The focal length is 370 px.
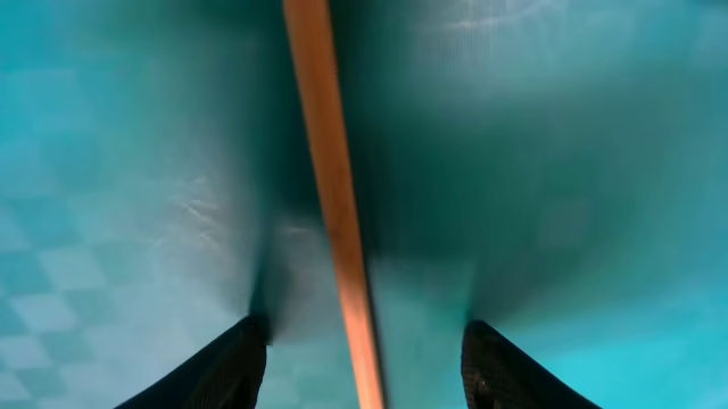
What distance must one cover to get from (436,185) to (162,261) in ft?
0.216

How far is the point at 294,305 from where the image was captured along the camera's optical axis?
9.4 cm

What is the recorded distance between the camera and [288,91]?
0.071 meters

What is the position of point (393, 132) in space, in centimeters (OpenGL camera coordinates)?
(0.5, 1.5, -7.5)

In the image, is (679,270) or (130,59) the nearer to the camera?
(130,59)

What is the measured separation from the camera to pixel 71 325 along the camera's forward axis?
93 mm

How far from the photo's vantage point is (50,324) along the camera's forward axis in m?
0.093

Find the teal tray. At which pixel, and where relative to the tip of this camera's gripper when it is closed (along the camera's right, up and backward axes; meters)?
(569, 169), offset (0.045, 0.041, 0.016)

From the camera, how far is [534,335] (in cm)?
10.1

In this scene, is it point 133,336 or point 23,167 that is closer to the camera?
point 23,167

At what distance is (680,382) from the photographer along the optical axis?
11.2cm

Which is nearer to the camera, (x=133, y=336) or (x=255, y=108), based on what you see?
(x=255, y=108)

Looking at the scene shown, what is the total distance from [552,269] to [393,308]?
4.1 cm

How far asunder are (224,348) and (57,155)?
0.052m

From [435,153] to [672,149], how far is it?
5.1 cm

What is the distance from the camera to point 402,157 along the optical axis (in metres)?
0.077

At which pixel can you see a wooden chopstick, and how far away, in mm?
(342, 227), 84 mm

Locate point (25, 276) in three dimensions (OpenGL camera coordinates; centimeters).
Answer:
(-8.1, -1.7, -8.7)

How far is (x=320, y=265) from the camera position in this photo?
0.292 ft
